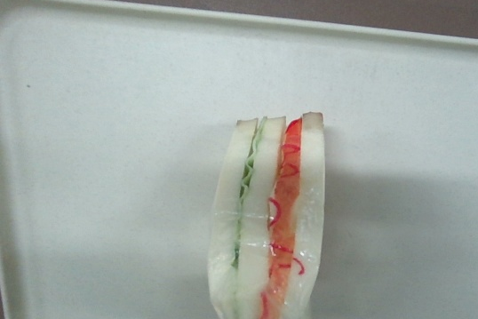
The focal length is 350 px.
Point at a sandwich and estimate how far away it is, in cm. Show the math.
Position in the image: (266, 251)
Edges: (208, 259), (318, 270)
Size in the image = sqrt((318 - 208)**2 + (270 - 259)**2) = 111 px
Actual size ~ 4.3 cm
Distance from the camera = focal length * actual size / size in the image = 350 * 4.3 / 111 = 13.6 cm
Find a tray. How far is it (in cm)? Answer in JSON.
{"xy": [107, 215], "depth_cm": 22.9}
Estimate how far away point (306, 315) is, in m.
0.246
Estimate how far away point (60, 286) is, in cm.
24.2
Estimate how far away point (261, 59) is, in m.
0.205
